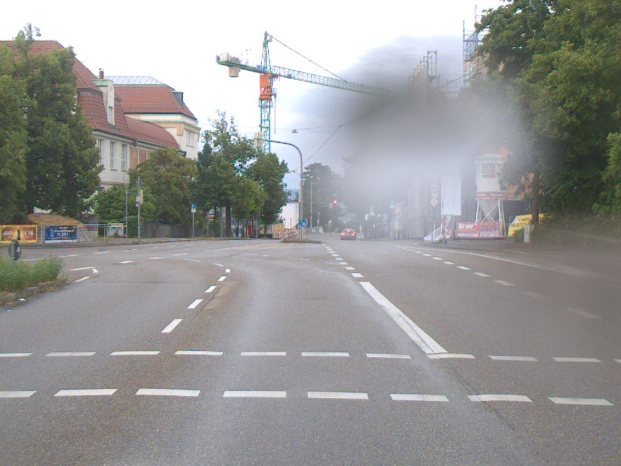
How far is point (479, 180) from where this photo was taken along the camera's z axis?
7112cm

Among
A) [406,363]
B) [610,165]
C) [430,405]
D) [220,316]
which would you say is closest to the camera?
[430,405]

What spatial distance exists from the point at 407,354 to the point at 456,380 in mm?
1605

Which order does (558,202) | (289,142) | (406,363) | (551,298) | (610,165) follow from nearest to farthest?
(406,363), (551,298), (610,165), (558,202), (289,142)

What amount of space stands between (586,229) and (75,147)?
3401 centimetres

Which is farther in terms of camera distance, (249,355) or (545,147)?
(545,147)

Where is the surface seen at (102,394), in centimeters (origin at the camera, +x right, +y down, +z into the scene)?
(-172, 127, 738)

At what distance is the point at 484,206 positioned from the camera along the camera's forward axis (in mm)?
71221

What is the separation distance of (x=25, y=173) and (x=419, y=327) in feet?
151

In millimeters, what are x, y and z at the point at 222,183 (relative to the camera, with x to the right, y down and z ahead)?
(-7836, -4244, 78790)

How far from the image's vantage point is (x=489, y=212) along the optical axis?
71.2 meters

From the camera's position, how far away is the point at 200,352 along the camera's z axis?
972cm

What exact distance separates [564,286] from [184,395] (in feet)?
47.3

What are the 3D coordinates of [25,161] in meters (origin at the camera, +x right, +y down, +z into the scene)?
(-17.26, -4.11, 53.78)

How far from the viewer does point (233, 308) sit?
46.9ft

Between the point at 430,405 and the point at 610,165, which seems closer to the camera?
the point at 430,405

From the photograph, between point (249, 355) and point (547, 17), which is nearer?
point (249, 355)

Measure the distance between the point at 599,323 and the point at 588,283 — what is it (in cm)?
768

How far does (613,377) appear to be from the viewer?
8634mm

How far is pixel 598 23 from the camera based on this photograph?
39119mm

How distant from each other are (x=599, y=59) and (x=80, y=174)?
116 feet

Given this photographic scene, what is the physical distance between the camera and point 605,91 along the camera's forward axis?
37312 millimetres

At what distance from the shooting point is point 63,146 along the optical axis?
57737 millimetres
